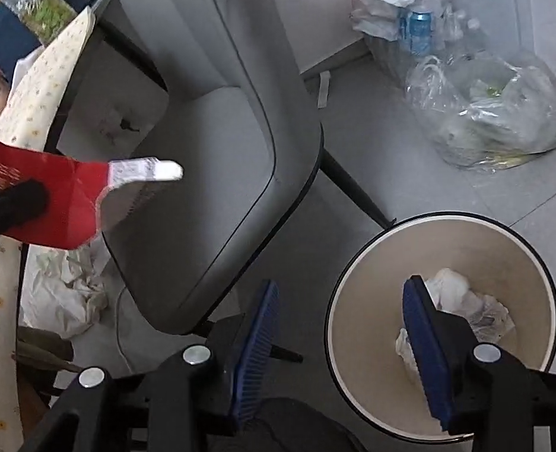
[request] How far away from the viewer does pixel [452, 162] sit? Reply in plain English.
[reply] The camera is 800 millimeters from pixel [452, 162].
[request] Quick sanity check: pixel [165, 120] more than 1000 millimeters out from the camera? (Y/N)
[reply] N
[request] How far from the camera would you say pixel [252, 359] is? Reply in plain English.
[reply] Depth: 90 millimeters.
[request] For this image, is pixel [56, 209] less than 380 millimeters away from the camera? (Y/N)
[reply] Y
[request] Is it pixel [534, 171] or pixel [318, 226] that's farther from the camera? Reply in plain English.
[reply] I'd go with pixel [318, 226].
